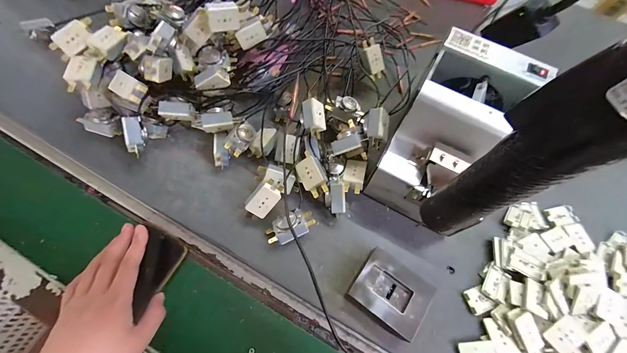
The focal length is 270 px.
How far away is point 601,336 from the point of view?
0.29m

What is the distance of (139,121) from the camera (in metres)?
0.34

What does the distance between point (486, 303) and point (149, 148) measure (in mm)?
476

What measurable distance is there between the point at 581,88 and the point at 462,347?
0.976ft

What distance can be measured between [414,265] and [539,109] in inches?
10.09

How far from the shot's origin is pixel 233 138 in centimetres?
34.5

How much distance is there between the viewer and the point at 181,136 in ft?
1.29

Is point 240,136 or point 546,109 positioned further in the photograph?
point 240,136

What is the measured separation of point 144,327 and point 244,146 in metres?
0.23

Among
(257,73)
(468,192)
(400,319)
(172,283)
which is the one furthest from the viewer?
(257,73)

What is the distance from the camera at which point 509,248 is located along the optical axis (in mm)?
340

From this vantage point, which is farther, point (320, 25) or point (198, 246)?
point (320, 25)

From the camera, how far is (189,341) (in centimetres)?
31.9

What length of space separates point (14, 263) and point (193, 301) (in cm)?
22.4

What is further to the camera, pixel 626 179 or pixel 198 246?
pixel 626 179

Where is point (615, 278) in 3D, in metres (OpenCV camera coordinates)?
(0.360, 0.122, 0.323)

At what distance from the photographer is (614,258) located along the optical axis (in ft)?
1.11

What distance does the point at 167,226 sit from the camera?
36.8 cm

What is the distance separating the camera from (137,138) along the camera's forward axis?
13.36 inches

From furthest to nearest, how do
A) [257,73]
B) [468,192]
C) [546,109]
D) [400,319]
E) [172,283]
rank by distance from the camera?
[257,73] → [172,283] → [400,319] → [468,192] → [546,109]

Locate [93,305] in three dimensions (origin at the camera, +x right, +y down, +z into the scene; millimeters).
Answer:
(-220, 129, 271)

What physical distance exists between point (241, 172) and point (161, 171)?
0.11 metres

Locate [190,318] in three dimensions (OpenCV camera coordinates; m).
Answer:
(-0.149, 0.172, 0.329)
